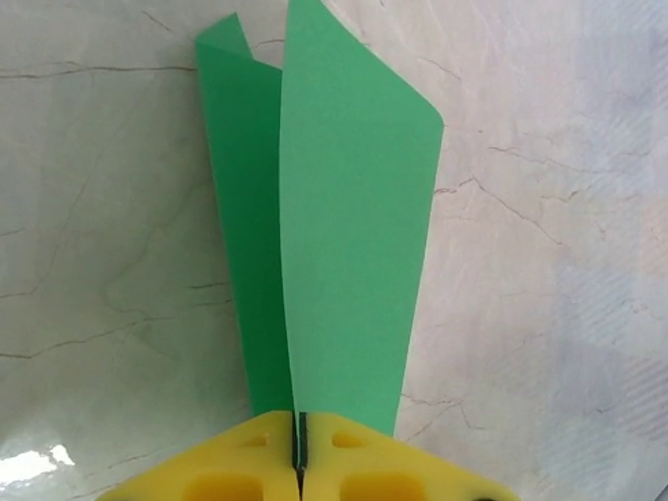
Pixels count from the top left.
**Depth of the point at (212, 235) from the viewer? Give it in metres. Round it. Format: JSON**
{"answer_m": 0.12}

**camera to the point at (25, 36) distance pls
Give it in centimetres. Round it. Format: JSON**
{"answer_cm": 9}

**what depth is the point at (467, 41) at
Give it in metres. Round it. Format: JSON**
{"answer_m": 0.19}

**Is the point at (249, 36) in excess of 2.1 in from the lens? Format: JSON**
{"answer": true}

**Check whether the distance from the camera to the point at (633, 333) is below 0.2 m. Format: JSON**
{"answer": false}

